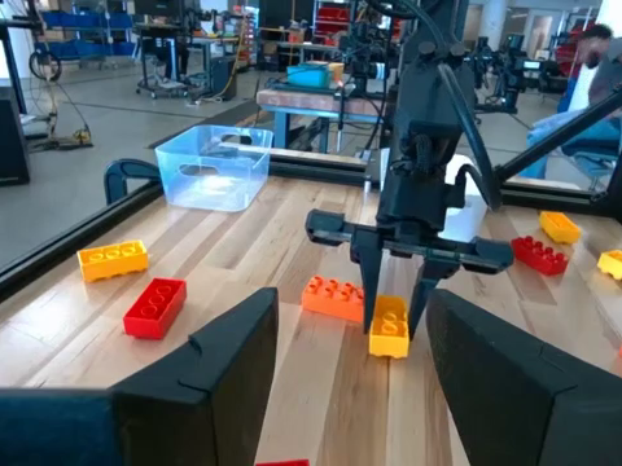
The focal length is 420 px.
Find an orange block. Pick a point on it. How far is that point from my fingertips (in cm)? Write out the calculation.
Where the fingertips would meet: at (361, 310), depth ≈ 11.0 cm
Orange block: at (332, 297), depth ≈ 40.5 cm
Forward = object depth − fingertip depth = 40.5 − 11.0 = 29.5 cm
Right of the fingertips ≈ 0.0 cm
Down from the fingertips ≈ 3.9 cm
Total distance = √(forward² + right² + down²) = √(29.5² + 0.0² + 3.9²) = 29.8 cm
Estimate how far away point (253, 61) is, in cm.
442.9
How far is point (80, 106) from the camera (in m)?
4.25
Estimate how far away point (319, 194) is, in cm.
69.8
